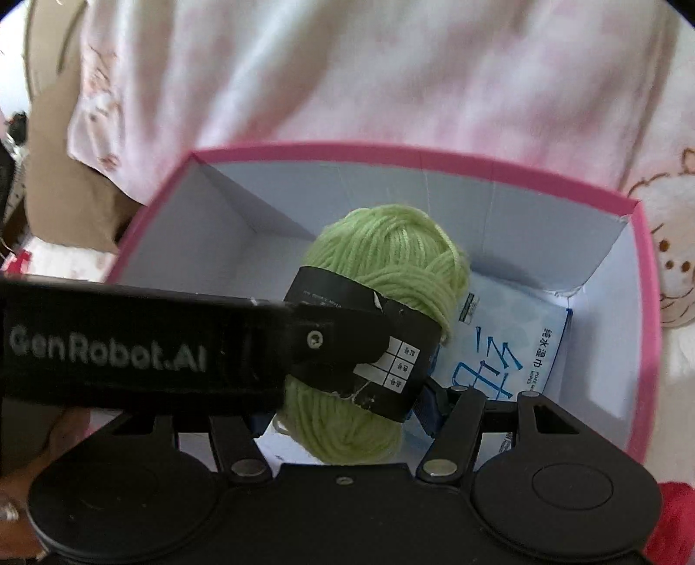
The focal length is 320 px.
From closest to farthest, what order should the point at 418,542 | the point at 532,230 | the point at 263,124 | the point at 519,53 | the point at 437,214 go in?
the point at 418,542 → the point at 519,53 → the point at 532,230 → the point at 437,214 → the point at 263,124

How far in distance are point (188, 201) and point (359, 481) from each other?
229mm

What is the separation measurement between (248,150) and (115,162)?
18.2cm

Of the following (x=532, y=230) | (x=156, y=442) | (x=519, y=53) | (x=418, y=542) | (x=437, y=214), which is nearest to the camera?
(x=418, y=542)

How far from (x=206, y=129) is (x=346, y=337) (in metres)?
0.202

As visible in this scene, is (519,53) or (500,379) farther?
(500,379)

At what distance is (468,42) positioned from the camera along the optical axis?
11.2cm

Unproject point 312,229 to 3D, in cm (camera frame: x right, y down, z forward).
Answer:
(-2.4, -5.7, 24.2)

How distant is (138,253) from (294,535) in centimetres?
21.2

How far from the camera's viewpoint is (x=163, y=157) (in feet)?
0.746

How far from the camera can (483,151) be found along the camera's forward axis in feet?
0.485

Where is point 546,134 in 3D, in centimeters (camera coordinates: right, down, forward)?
(10.1, -8.4, 12.3)

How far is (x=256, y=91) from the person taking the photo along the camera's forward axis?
0.171 m

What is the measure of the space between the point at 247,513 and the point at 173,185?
0.732 feet

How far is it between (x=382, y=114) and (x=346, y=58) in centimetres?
4.0

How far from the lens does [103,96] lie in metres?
0.188

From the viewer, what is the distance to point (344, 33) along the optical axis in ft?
0.428

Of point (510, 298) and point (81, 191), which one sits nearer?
point (510, 298)

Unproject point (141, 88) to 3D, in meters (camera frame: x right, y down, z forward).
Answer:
(-0.159, -0.171, 0.177)

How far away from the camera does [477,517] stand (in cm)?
4.4

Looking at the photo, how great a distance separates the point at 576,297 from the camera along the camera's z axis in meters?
0.176

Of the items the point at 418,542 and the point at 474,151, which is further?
the point at 474,151

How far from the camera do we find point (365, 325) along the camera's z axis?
0.348ft
